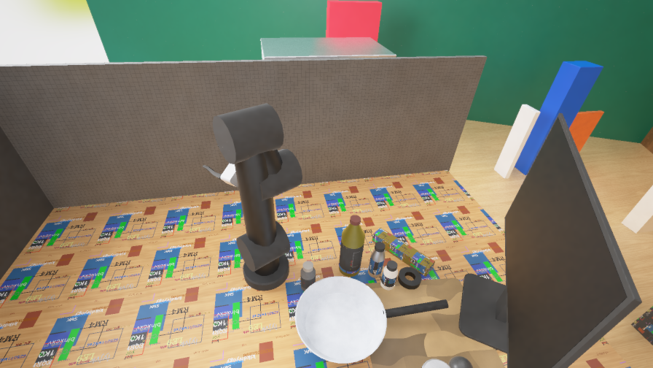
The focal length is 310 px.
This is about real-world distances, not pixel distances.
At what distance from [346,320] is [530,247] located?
494mm

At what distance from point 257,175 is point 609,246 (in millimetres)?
625

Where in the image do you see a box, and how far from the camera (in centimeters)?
[404,252], 99.0 centimeters

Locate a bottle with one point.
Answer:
(389, 275)

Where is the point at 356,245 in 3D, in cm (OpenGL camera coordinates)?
(8.6, -17.5, -86.9)

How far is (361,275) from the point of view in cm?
95.7

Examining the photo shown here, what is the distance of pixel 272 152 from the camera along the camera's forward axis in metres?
0.696

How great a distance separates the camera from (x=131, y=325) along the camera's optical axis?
2.640ft

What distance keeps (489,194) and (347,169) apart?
1777 millimetres

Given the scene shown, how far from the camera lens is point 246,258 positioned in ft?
2.813

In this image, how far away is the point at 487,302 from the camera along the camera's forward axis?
2.905 feet

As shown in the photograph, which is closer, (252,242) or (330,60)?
(252,242)

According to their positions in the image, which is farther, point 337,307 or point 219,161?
point 219,161

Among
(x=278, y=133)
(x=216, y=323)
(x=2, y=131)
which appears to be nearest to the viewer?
(x=278, y=133)

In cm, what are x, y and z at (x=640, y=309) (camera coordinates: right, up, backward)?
(179.5, -71.5, -174.6)

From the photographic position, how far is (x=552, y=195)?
0.688 meters

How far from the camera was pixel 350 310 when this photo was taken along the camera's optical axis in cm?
85.6

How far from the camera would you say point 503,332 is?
81.5 centimetres

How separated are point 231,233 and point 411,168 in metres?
0.834
